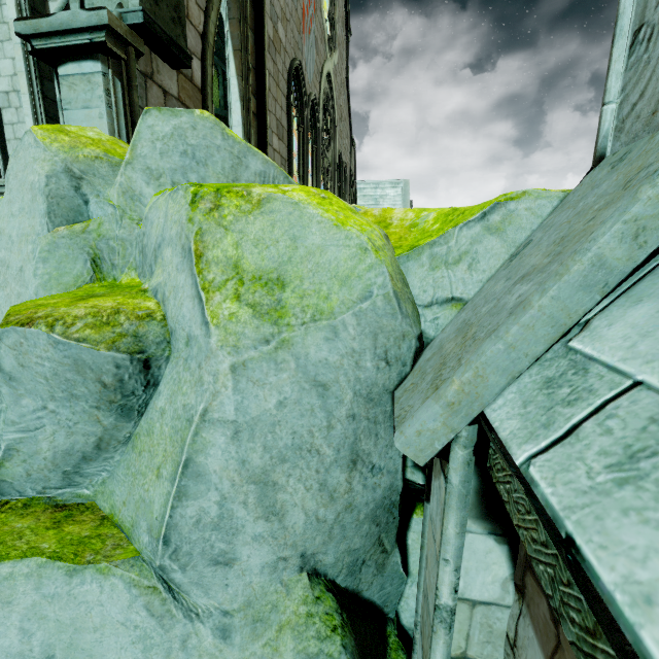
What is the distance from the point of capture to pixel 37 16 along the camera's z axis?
3.58 metres

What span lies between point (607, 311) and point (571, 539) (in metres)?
0.89

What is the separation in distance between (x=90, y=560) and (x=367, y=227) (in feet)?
8.07

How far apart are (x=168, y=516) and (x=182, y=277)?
4.37 feet

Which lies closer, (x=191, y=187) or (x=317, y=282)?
(x=317, y=282)

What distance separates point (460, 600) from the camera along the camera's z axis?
1.72 meters

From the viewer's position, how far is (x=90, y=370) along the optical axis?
1.92 m

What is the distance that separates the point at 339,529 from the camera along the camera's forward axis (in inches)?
83.7

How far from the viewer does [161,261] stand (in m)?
2.45

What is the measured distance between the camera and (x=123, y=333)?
1977 millimetres

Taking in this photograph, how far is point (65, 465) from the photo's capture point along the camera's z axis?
211 cm

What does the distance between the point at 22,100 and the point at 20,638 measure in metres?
12.1

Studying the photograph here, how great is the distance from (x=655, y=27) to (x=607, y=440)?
1.91 metres

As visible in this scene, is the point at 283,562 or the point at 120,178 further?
the point at 120,178

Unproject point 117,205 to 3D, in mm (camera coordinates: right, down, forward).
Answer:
(-2129, -1248, 3314)

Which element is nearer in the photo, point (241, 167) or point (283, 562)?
point (283, 562)

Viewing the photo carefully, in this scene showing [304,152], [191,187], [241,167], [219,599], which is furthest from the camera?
[304,152]

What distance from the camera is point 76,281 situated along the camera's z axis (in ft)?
10.3

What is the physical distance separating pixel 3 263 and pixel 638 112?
5.41 meters

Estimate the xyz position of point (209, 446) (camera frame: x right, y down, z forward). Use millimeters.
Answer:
(-640, 623, 1758)

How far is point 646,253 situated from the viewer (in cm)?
121

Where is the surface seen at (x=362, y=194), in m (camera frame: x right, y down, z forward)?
(3.83, -15.51, 37.75)

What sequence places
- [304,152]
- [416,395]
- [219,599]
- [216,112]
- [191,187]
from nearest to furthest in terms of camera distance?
1. [416,395]
2. [219,599]
3. [191,187]
4. [304,152]
5. [216,112]
